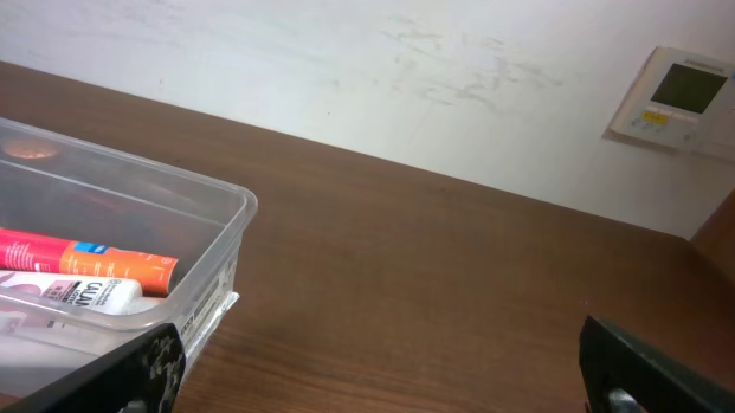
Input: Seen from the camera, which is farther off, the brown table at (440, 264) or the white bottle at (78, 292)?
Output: the brown table
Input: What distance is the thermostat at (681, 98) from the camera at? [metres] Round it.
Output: 0.55 m
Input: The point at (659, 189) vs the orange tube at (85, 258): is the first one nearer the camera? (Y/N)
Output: N
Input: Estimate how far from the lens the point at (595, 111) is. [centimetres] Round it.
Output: 57 cm
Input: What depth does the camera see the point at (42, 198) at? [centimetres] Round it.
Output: 29 cm
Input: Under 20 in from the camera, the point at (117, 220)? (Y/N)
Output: Y
